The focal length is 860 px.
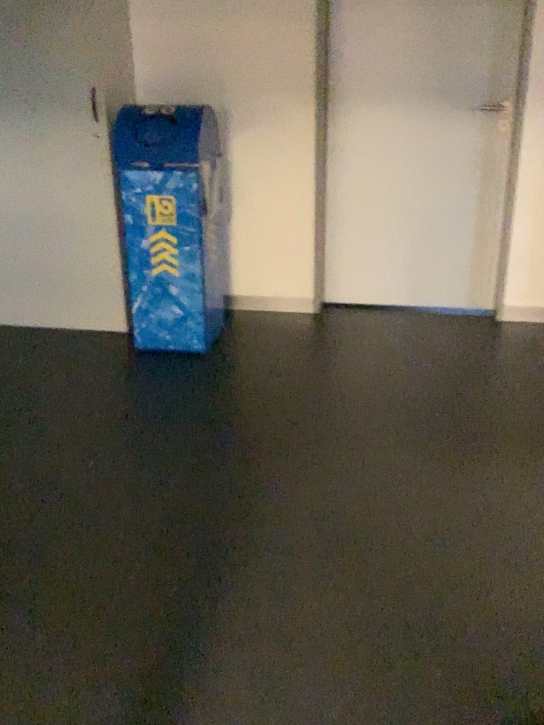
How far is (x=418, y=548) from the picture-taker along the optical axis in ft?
8.43

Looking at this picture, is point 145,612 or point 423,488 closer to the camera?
point 145,612

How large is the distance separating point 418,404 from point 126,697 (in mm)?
1850

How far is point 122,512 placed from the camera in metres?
2.77

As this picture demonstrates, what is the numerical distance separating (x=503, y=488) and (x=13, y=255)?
266 cm

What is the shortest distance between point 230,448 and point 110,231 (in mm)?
1490

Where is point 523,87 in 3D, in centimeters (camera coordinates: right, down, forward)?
(114, -125, 394)

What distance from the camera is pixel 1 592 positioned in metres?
2.38

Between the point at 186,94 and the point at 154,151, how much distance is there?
641 mm

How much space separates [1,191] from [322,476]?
7.36 feet

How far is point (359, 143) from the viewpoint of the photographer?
169 inches

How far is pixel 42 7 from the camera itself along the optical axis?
376cm

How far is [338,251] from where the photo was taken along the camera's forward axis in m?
4.52

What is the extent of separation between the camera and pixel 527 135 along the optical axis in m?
4.01

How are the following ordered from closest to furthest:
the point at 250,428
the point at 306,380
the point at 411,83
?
1. the point at 250,428
2. the point at 306,380
3. the point at 411,83

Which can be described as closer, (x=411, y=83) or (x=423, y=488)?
(x=423, y=488)

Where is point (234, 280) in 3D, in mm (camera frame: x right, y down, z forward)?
(-196, -432, 4498)

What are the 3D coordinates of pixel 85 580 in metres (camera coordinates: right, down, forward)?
(-0.53, 0.62, 2.43)

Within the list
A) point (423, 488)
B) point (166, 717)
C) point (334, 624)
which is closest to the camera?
point (166, 717)

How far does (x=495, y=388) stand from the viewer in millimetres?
3618

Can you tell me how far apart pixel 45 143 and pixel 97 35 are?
557 mm

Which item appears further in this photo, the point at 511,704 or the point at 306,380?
the point at 306,380

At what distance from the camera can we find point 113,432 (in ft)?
10.8
